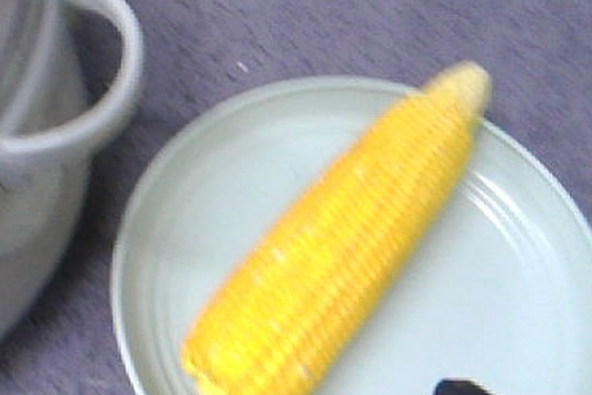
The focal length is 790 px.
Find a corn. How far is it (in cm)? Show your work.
Pixel: (263, 343)
Edge pixels: (298, 200), (395, 273)
Size in pixels = √((395 - 298)² + (273 - 200)²) = 121 px
Real size ≈ 4.7 cm
Depth = focal length × real size / size in pixels = 790 × 4.7 / 121 = 30.7 cm
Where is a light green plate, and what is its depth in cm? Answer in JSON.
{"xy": [503, 303], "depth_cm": 32.9}
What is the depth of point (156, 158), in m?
0.375
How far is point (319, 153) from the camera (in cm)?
36.3
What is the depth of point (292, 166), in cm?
36.2
